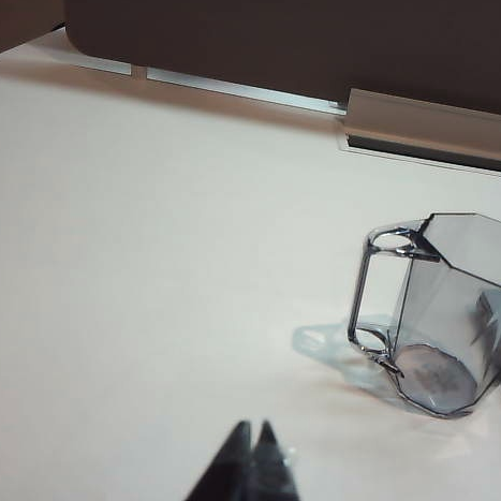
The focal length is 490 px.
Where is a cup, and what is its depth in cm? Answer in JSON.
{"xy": [465, 307], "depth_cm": 25.9}
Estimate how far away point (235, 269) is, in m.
0.384
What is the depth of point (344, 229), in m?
0.472
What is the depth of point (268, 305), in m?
0.353
